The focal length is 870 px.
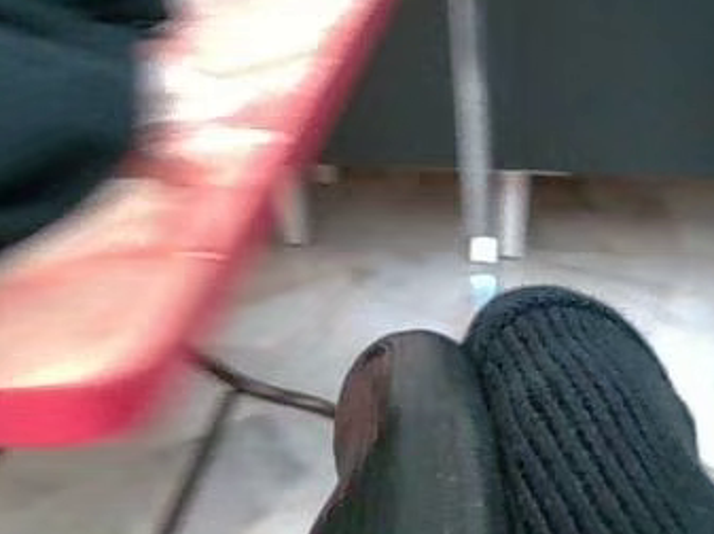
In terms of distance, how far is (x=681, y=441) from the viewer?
0.227 ft

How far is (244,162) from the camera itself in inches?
10.66

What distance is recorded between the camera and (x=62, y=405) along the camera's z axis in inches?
7.58

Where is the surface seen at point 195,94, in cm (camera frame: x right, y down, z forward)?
(-5.8, -6.1, 31.7)

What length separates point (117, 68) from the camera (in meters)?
0.295

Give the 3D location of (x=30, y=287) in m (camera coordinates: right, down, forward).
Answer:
(-0.081, 0.006, 0.219)

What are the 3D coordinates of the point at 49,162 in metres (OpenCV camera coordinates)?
(-0.085, -0.028, 0.245)

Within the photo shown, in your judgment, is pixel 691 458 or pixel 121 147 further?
pixel 121 147

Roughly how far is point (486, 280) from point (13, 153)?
73.6cm

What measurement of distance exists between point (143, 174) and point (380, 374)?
19.7 cm

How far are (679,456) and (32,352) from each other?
0.538 feet

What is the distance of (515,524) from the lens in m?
0.065

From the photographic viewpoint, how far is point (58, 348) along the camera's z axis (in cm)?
19.8

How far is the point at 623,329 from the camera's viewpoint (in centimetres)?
8.6

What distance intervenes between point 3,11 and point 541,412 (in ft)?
0.999

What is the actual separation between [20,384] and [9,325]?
22mm

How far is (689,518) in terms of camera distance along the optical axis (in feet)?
0.199

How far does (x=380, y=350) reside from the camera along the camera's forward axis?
0.300ft

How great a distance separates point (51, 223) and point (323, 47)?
0.484ft
